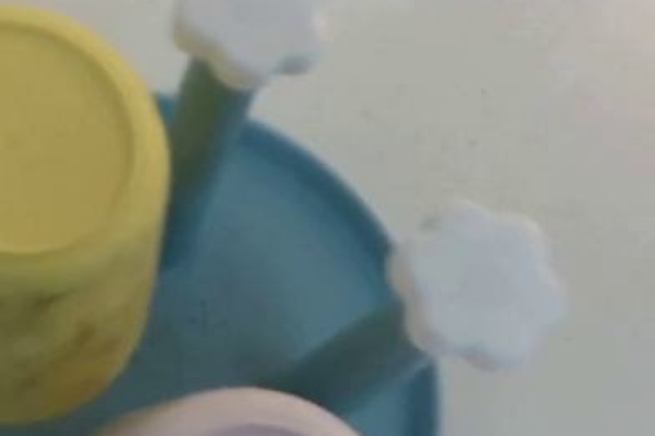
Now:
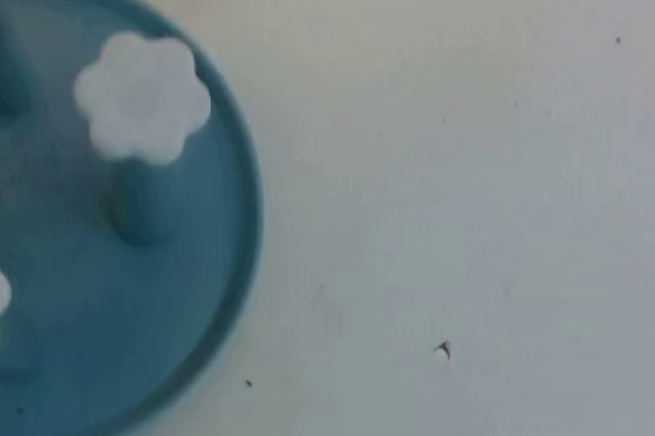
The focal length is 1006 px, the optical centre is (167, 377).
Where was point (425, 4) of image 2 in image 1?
[621, 210]
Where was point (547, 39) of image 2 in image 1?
out of view
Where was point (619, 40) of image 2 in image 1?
out of view
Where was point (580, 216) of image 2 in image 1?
out of view
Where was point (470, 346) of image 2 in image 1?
out of view
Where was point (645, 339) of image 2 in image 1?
out of view
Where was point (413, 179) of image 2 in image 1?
[606, 399]
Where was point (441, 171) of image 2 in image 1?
[637, 394]
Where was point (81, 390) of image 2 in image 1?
out of view
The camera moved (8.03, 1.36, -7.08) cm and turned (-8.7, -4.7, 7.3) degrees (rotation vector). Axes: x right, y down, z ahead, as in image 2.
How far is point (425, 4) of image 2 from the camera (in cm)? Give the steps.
In image 1: (621, 210)
Lens distortion: small
Without the rotation = (621, 210) rotated by (8.7, 4.7, -7.3) degrees = (709, -31)
Disparity in x = 709 - 425 = 284 px
Pixels from centre = 709 - 167 = 542 px
Depth = (focal length * move right - pixels from centre * move ahead) / disparity = (1006 * 8.03 - 542 * (-7.08)) / 284 = (8078.18 - (-3837.36)) / 284 = 11915.54 / 284 = 42.0 cm
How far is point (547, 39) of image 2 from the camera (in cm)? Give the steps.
In image 1: out of view, so can't triangulate
Estimated depth: about 42.2 cm
